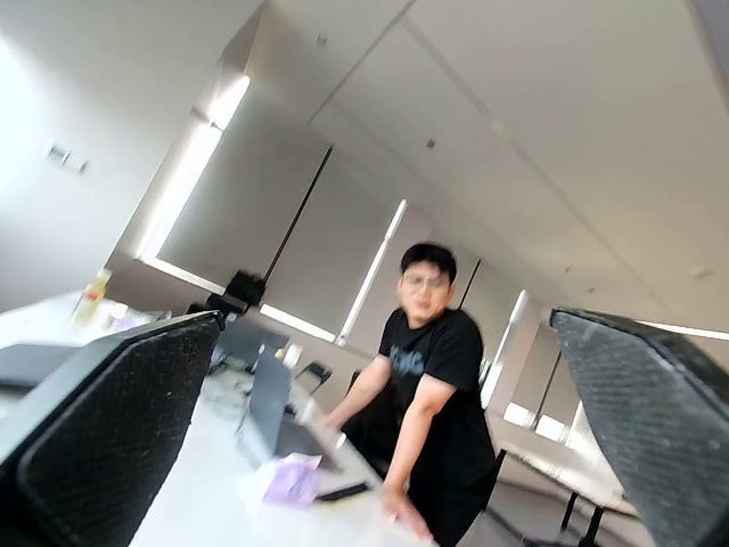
[request] Give me the depth of the spot at <613, 440>.
[reply] 73 mm
[request] Work out how far the spot at <155, 396> is from the camera's viewpoint.
[reply] 71 mm
[request] How far into the scene is the spot at <261, 492>, counting from the camera?
[reply] 721 mm
